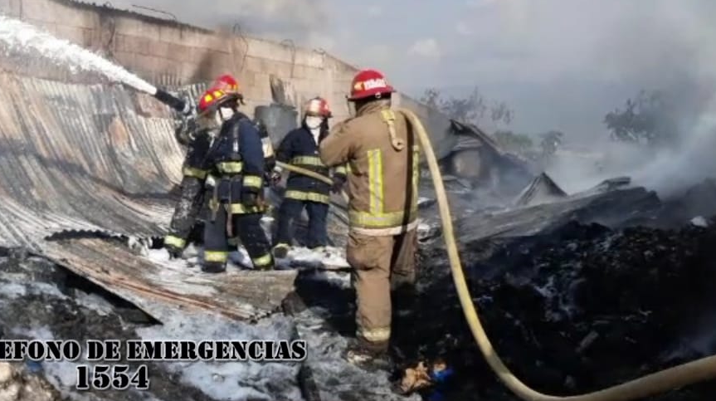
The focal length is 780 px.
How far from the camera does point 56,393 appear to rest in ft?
12.2

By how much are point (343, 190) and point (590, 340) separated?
4.04 meters

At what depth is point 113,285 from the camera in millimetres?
5201

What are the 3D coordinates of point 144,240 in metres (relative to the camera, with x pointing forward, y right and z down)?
(6.84, -1.89, 0.35)

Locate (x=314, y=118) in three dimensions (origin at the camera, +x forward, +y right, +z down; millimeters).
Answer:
(7917, -449, -835)

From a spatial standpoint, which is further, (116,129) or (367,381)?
(116,129)

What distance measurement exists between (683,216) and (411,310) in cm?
248

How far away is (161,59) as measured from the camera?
1042 cm

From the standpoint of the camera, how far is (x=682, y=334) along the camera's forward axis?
4.46 m

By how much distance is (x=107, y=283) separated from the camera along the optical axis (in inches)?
204

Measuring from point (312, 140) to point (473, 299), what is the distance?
2877 mm

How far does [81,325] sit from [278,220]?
10.5 feet

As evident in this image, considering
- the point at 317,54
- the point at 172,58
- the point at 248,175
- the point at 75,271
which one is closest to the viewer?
the point at 75,271

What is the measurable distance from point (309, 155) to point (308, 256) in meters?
1.01

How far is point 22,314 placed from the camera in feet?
15.0

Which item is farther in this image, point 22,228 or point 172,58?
point 172,58

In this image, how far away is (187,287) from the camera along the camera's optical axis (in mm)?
5620

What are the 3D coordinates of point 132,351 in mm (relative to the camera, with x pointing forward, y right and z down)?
(4546, -1329, 890)

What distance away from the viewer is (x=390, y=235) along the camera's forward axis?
16.3 ft

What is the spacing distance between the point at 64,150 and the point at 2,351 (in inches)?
176

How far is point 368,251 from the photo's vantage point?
4.92 m

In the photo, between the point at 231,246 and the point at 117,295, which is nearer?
the point at 117,295

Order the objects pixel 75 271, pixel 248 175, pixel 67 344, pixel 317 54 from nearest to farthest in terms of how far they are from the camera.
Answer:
1. pixel 67 344
2. pixel 75 271
3. pixel 248 175
4. pixel 317 54
